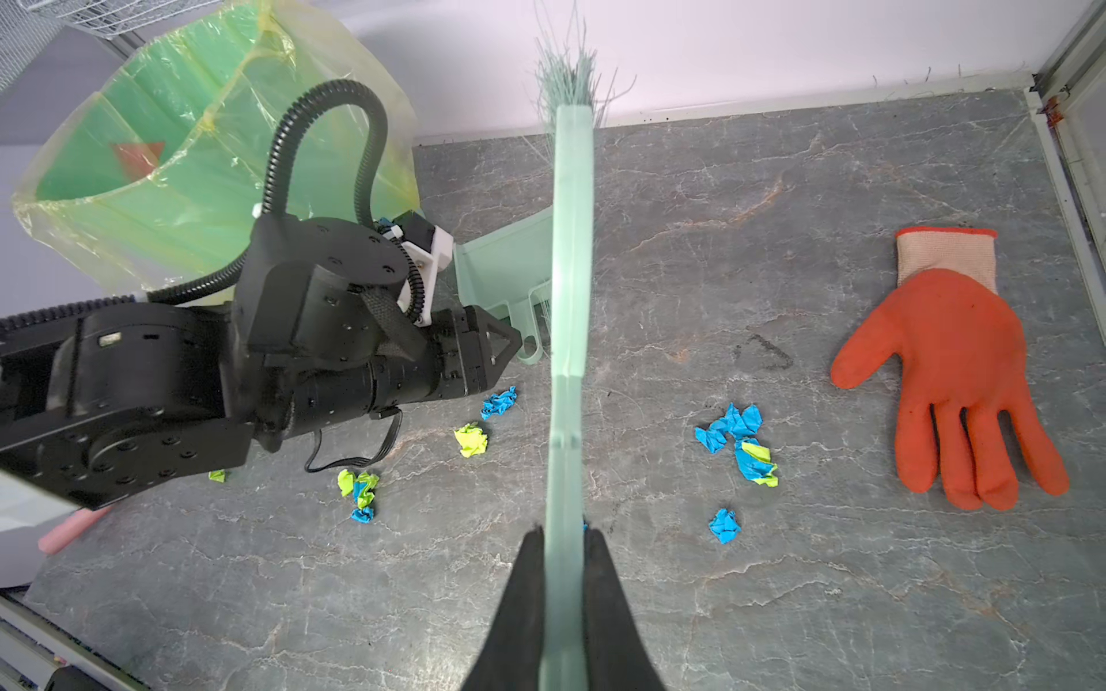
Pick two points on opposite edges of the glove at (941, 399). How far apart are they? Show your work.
Actual size ≈ 19.6 cm
Opposite edges: (899, 259), (974, 508)
Size in pixels = √((974 − 899)² + (508 − 259)²) = 260 px
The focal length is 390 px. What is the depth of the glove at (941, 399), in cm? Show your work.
Distance = focal length × actual size ÷ size in pixels = 390 × 19.6 ÷ 260 = 29.4 cm
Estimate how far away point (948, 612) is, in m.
0.264
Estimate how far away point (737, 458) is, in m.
0.328
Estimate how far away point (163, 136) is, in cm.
41.2
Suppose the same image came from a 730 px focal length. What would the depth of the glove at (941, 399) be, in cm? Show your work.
Distance = focal length × actual size ÷ size in pixels = 730 × 19.6 ÷ 260 = 55.0 cm
